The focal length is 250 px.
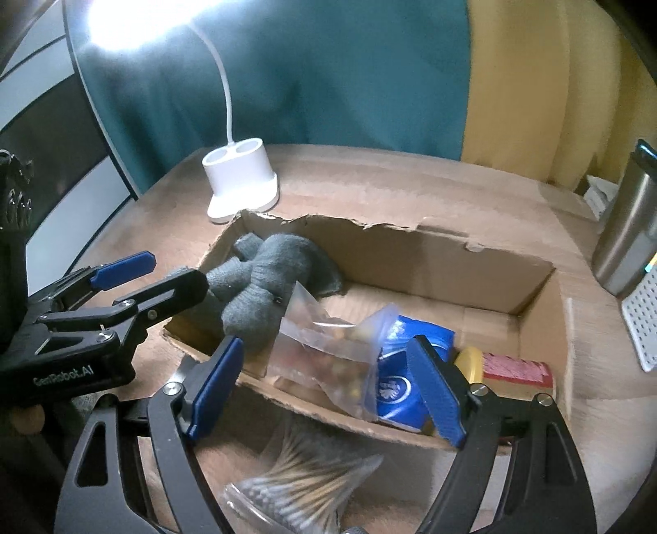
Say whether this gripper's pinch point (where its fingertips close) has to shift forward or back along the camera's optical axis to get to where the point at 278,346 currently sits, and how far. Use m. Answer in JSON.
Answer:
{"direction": "forward", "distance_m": 0.028}

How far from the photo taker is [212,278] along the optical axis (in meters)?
0.17

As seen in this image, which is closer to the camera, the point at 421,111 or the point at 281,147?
the point at 421,111

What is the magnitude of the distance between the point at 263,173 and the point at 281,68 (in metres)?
0.20

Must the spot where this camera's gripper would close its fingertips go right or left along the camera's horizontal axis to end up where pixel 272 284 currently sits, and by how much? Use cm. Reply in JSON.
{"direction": "left", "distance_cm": 3.9}

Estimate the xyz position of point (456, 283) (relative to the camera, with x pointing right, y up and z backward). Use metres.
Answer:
(0.099, -0.011, -0.174)

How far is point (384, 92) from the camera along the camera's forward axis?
0.31 m

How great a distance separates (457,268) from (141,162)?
639 millimetres

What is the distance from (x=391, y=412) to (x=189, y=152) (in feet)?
2.28

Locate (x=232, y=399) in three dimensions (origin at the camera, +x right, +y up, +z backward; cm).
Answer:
(-7.4, -10.3, -17.2)

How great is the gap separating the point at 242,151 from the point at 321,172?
12.3 cm

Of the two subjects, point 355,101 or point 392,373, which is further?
point 355,101

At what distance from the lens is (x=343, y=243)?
19.1 centimetres

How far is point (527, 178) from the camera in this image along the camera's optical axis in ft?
0.99

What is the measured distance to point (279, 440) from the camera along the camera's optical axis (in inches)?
5.86

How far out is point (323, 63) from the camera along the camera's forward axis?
0.29 m

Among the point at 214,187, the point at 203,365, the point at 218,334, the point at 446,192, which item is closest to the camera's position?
the point at 203,365

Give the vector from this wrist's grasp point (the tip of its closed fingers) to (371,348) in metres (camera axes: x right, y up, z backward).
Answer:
(0.026, -0.010, -0.011)

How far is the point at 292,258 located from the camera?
7.42 inches

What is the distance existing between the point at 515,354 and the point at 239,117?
0.58 meters

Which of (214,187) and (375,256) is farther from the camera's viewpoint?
(214,187)

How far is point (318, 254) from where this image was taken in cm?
20.1

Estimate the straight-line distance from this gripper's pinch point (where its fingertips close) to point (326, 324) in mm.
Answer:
24

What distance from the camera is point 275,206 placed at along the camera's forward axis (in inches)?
12.77

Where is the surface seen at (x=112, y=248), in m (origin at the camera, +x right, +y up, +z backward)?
(-0.394, 0.037, -0.346)

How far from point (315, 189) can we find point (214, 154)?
160 millimetres

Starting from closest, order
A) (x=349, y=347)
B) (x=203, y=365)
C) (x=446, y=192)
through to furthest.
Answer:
(x=203, y=365), (x=349, y=347), (x=446, y=192)
